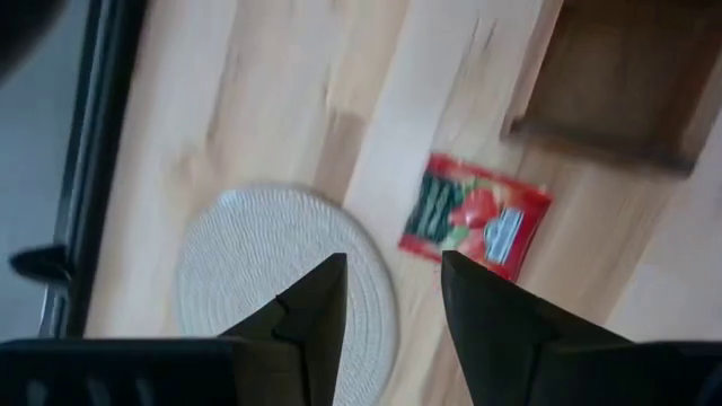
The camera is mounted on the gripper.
- Interpolating halfway from the white woven disc toward the red strawberry sachet near (480, 212), is the new point to the right or left of where you started?
A) left B) right
- B
- Sideways bump of the white woven disc with the gripper: trailing edge is left or right, camera view?
A) left B) right
- B
- If an object at the centre and the red strawberry sachet near (480, 212) were listed from right to left, would the red strawberry sachet near (480, 212) be listed after or before the centre object?
A) before B) after
- A
